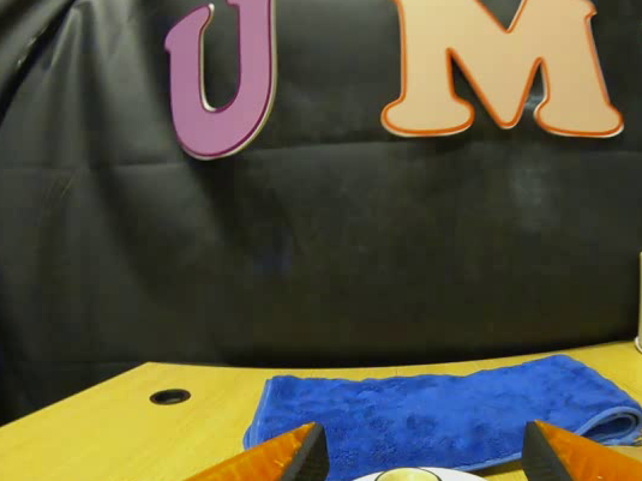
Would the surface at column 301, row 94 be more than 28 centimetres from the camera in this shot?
yes
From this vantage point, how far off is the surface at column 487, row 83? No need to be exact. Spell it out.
forty-three centimetres
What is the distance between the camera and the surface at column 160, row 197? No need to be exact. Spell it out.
fifty-four centimetres
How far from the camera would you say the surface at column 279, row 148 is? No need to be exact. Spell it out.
fifty centimetres
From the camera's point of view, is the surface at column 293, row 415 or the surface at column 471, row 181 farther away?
the surface at column 471, row 181
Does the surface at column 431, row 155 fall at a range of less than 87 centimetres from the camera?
yes
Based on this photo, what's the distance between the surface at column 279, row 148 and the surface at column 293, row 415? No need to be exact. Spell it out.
thirty-seven centimetres
